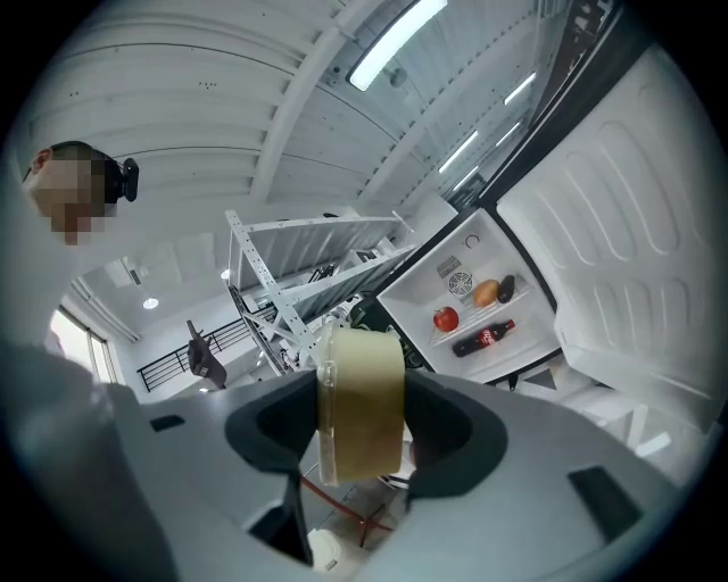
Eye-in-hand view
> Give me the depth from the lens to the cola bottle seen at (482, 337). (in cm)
about 52.5 centimetres
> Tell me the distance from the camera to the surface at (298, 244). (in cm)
about 113.1 centimetres
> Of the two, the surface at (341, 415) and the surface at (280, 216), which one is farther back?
the surface at (280, 216)
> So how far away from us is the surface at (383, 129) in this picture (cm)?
about 181.0 centimetres
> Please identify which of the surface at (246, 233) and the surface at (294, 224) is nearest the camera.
the surface at (246, 233)
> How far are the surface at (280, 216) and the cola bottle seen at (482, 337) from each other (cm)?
about 210.9 centimetres
